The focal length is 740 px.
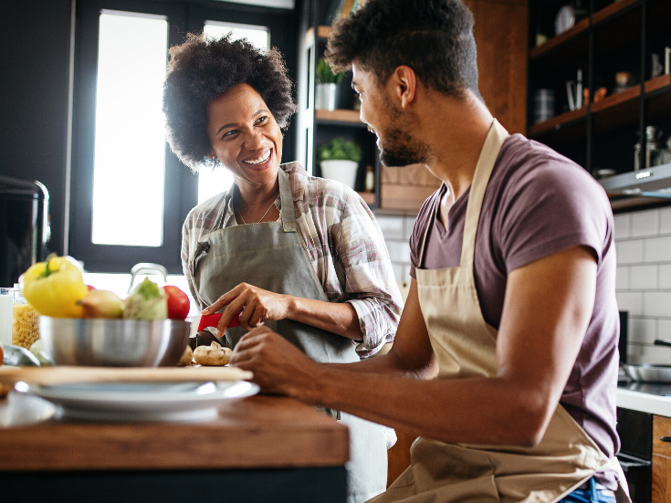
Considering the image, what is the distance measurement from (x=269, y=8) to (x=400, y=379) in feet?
10.7

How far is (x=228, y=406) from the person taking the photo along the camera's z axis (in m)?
0.83

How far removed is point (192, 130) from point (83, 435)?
1540 mm

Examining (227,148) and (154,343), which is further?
(227,148)

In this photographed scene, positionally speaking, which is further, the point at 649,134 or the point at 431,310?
the point at 649,134

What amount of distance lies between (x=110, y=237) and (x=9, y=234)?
2.87 ft

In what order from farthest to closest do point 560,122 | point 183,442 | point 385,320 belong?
1. point 560,122
2. point 385,320
3. point 183,442

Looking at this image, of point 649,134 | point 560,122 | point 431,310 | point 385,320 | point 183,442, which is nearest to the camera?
point 183,442

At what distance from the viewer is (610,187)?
2.74 metres

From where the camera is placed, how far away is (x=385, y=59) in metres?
1.29

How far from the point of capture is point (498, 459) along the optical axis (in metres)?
1.09

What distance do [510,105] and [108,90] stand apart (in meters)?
1.97

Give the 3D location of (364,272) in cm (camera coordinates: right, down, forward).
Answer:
(7, 5, 173)

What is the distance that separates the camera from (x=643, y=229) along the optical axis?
3.20 meters

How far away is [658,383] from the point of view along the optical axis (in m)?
2.55

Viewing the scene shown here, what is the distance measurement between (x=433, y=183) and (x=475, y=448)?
2485mm

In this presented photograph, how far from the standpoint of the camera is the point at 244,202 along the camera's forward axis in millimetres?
1958

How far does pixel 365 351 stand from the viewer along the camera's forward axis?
184cm

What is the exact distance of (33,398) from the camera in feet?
2.87

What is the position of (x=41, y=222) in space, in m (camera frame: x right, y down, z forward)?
(-1.12, -0.11, 2.87)

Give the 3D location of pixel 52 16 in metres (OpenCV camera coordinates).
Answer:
(-1.12, -0.93, 3.00)

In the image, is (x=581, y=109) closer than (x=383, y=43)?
No

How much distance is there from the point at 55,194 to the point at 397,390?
2.34m
